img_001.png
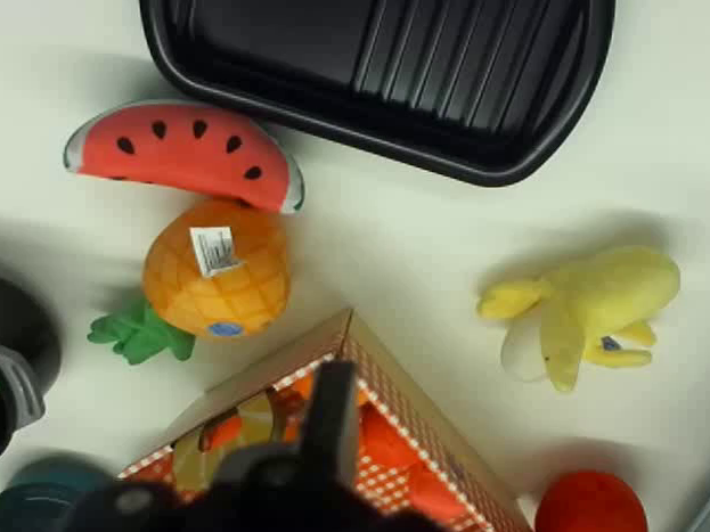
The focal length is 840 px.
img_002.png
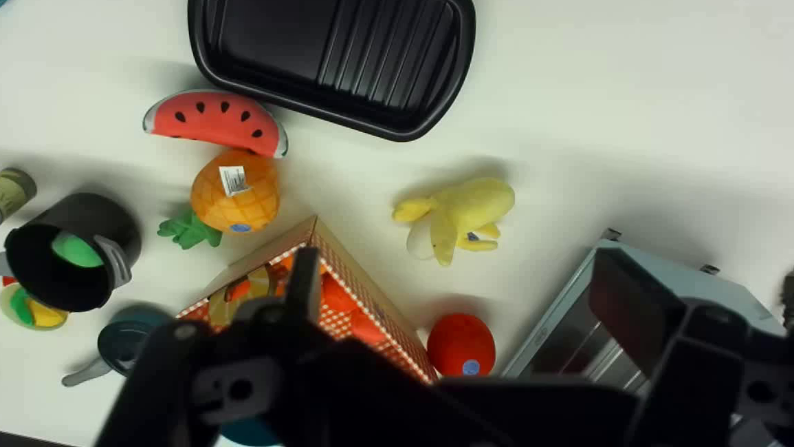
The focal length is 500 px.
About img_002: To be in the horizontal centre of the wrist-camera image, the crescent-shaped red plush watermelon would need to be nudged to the right.
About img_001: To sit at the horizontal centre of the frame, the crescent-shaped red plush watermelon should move right.
